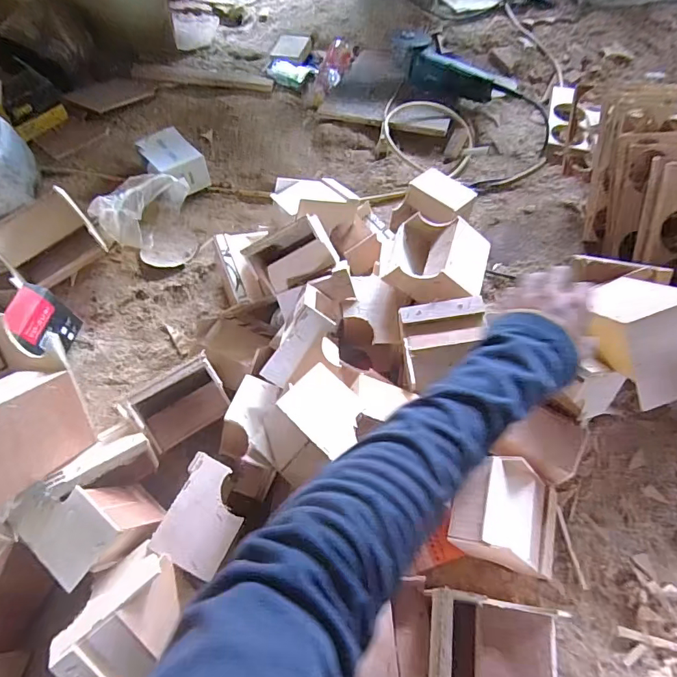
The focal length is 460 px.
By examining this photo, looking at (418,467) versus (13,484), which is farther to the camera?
(13,484)

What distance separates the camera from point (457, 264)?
1.879ft

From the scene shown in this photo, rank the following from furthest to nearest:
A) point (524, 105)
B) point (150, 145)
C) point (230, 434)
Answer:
point (524, 105) → point (150, 145) → point (230, 434)

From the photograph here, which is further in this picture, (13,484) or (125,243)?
(125,243)

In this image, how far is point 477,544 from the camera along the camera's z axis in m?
0.477

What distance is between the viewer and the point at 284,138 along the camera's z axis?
955mm

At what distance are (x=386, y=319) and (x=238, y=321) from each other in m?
0.221

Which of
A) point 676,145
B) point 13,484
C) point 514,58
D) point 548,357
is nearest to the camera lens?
point 548,357

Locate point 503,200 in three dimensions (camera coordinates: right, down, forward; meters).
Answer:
(0.304, -0.254, 0.853)

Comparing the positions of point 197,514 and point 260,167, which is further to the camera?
point 260,167

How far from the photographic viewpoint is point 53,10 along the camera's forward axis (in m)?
0.978

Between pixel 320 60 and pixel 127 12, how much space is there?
0.442 metres

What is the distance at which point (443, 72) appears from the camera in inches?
38.32

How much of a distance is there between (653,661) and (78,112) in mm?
1287

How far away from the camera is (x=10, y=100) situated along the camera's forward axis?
2.897 ft

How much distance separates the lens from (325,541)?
245 millimetres

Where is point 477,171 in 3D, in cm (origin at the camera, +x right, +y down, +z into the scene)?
(26.8, -32.2, 89.7)

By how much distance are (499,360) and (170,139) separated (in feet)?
2.519

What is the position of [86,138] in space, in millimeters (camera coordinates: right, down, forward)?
(-516, -410, 952)

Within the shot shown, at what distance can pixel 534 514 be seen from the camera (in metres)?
0.515

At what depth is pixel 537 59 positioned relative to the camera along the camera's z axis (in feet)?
3.523

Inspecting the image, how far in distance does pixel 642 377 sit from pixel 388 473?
382mm

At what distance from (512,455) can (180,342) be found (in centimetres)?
48.3
